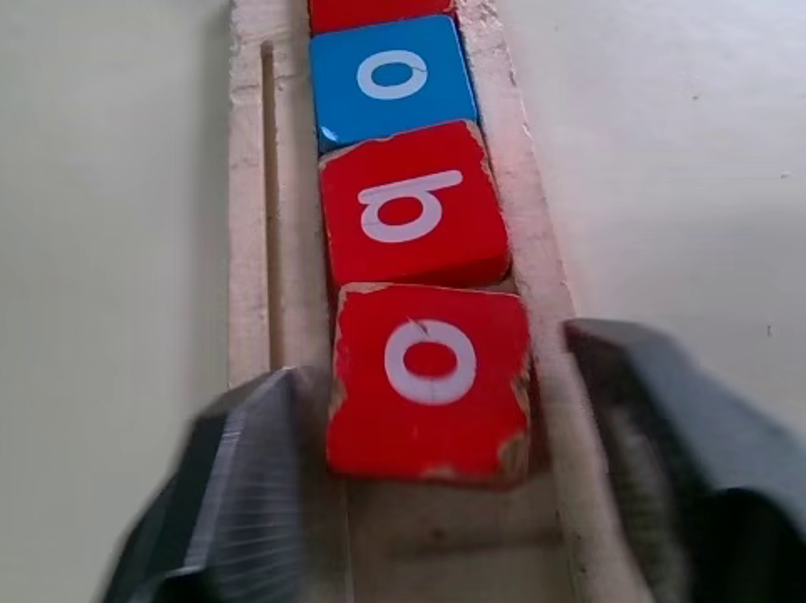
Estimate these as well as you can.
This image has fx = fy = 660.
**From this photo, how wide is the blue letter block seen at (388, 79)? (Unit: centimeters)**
3.1 centimeters

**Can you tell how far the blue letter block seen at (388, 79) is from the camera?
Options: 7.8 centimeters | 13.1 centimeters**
13.1 centimeters

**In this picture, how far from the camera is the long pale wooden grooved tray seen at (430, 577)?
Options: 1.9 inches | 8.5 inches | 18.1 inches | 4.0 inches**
4.0 inches

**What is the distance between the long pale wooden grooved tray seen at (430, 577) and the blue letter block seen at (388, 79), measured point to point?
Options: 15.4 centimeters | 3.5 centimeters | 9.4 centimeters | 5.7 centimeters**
9.4 centimeters

